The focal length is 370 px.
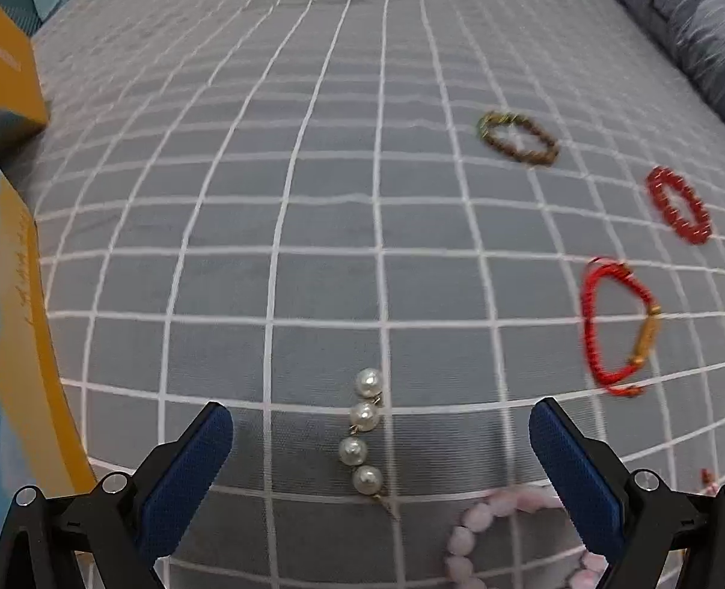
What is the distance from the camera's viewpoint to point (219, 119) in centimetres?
23.1

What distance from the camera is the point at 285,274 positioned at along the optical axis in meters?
0.169

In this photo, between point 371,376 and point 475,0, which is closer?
point 371,376

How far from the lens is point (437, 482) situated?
0.131 m

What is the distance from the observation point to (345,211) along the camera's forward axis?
188 millimetres

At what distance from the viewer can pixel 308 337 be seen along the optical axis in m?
0.155

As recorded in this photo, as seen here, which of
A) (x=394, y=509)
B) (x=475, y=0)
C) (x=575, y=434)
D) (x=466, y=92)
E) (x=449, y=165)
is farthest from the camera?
(x=475, y=0)

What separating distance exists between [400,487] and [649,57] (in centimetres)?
81.5

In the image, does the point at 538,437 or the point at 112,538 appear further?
the point at 538,437

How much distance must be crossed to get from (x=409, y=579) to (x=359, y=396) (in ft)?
0.259

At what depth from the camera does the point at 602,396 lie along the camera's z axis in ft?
0.475

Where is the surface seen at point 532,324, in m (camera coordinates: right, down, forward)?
(0.080, 0.014, 0.160)

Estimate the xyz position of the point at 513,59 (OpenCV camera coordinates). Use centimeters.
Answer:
(15.8, -25.5, 31.5)

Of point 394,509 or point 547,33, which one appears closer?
point 394,509

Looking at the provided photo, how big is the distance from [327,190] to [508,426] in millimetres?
149

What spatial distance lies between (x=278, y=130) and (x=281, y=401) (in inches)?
6.80

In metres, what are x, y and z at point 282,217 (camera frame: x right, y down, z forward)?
(-0.041, -0.040, 0.185)

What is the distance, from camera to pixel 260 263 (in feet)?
0.561

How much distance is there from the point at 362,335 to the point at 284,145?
135mm

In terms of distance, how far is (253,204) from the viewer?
7.46 inches

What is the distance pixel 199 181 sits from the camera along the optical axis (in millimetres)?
198

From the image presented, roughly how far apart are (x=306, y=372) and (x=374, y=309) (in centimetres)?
4.1

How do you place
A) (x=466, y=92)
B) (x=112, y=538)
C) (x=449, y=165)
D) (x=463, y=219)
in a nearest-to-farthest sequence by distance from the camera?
(x=112, y=538) < (x=463, y=219) < (x=449, y=165) < (x=466, y=92)
